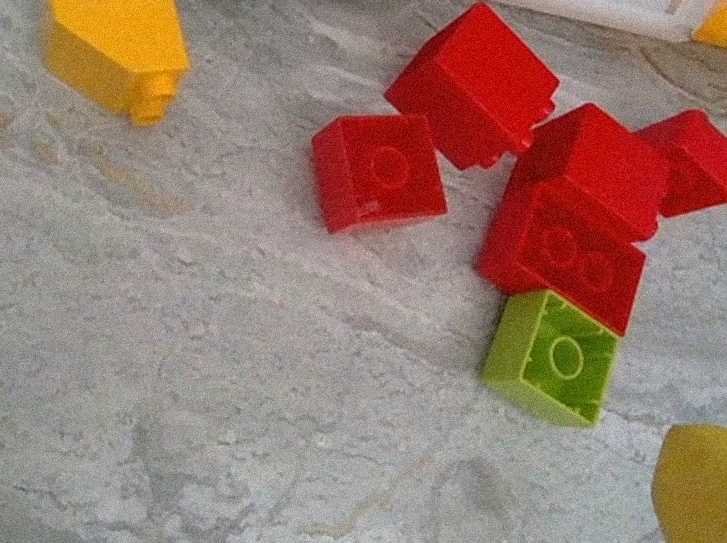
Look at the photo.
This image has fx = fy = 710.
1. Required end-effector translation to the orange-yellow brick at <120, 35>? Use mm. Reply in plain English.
In the tool frame, the orange-yellow brick at <120, 35> is offset from the fingertips by 45 mm left, 32 mm up and 110 mm forward.
